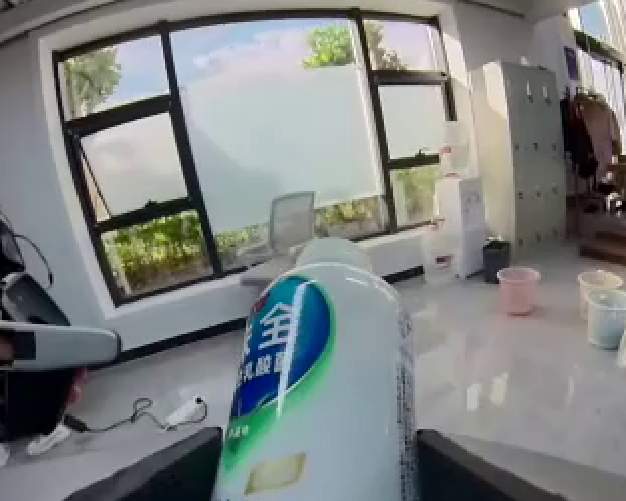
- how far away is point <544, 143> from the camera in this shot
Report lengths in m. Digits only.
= 2.46
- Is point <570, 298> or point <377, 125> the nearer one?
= point <570, 298>
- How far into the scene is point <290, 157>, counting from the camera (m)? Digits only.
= 2.61
